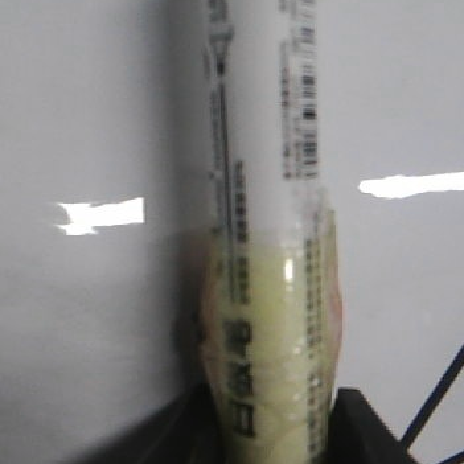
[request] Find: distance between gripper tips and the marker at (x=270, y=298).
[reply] From the fingertips, the distance to the marker at (x=270, y=298) comes to 0.033 m.
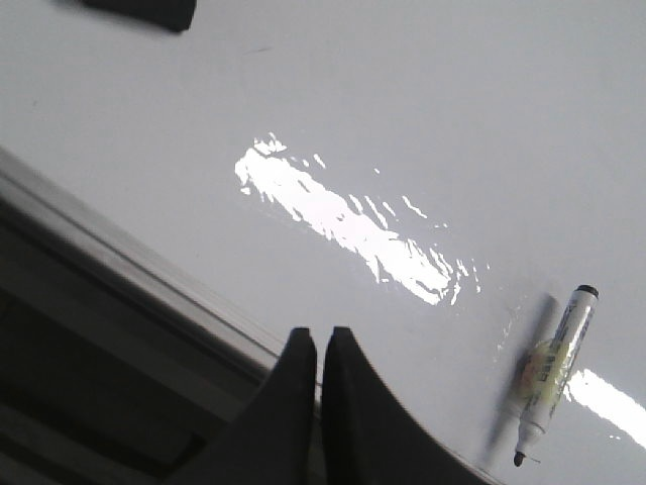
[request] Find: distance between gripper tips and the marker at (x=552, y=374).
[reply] From the fingertips, the distance to the marker at (x=552, y=374) comes to 0.251 m.
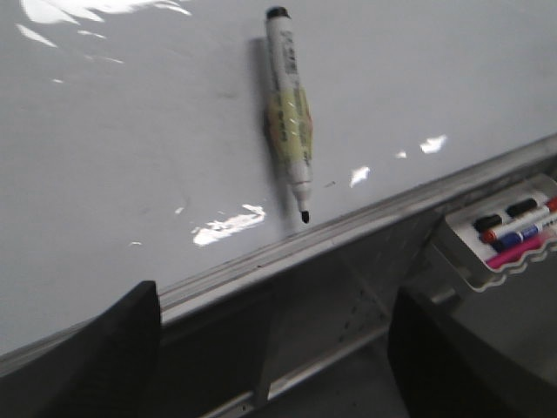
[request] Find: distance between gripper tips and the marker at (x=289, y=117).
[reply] From the fingertips, the distance to the marker at (x=289, y=117) comes to 0.160 m.
